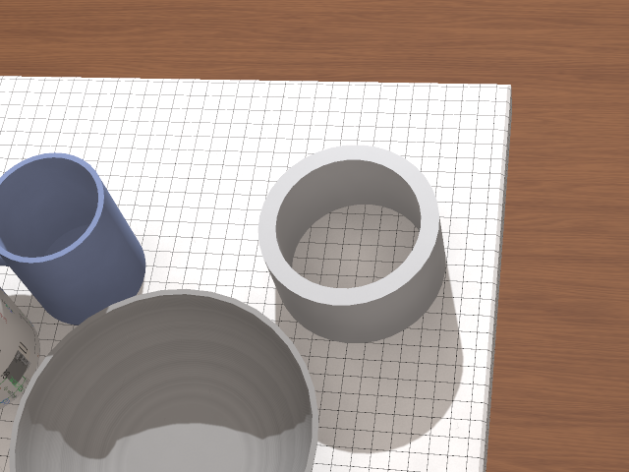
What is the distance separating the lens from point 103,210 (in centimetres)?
63.7

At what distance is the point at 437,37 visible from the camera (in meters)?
1.811

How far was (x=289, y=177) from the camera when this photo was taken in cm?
66.1

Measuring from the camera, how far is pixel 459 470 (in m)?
0.619

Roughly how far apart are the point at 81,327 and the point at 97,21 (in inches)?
53.77

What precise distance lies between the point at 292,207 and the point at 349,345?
0.080 m

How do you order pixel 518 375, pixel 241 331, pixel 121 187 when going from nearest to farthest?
pixel 241 331
pixel 121 187
pixel 518 375

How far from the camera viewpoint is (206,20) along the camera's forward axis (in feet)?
6.225

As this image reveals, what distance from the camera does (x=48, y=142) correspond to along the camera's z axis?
2.487 feet

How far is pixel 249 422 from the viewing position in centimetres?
64.5

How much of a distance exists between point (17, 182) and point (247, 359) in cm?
15.6

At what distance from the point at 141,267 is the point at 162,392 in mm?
76

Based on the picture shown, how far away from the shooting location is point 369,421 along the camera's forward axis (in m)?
0.639

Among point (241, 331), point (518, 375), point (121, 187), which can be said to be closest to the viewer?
point (241, 331)

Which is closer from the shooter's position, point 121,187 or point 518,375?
point 121,187

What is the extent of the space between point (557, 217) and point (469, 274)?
1.001 metres

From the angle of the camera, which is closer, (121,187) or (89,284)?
(89,284)

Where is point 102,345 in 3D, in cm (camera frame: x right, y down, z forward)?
(-11.1, 5.8, 65.1)

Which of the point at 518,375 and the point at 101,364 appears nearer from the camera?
the point at 101,364

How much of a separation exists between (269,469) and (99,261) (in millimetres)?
140

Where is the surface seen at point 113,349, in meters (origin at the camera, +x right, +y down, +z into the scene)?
(-0.106, 0.060, 0.654)

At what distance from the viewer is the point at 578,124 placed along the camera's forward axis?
1.703m

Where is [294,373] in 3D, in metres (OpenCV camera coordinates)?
(-0.010, 0.069, 0.622)
